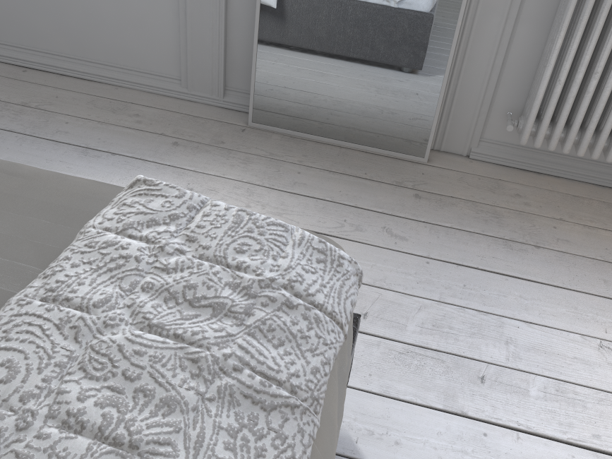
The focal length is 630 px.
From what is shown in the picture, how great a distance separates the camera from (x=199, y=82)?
7.82ft

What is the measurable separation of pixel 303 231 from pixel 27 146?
1493 millimetres

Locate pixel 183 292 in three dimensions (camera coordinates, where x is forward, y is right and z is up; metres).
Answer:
(0.77, -0.15, -0.08)

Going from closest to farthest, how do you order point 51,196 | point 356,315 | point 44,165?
point 51,196, point 356,315, point 44,165

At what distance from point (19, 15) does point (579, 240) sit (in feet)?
7.21

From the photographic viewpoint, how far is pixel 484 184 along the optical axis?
215 cm

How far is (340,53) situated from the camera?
2.09 meters

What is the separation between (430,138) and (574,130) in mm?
463

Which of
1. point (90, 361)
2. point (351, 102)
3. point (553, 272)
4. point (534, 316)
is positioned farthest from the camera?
point (351, 102)

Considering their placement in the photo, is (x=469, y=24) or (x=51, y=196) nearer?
(x=51, y=196)

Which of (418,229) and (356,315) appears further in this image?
(418,229)

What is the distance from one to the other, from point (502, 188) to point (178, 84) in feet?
4.19

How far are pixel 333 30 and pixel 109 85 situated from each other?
0.95m

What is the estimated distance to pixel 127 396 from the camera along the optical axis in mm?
643

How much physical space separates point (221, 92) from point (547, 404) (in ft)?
5.20

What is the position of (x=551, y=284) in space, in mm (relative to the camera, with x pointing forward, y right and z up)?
(1766, 696, -157)

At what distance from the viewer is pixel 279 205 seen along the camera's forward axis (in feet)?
6.36

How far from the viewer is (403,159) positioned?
223 centimetres

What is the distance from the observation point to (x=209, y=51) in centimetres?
230

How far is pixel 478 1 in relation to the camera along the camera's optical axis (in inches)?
77.3

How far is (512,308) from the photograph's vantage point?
1672 mm

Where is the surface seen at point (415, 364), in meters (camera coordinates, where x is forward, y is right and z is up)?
(1.49, 0.26, -0.32)

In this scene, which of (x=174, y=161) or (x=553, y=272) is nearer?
(x=553, y=272)
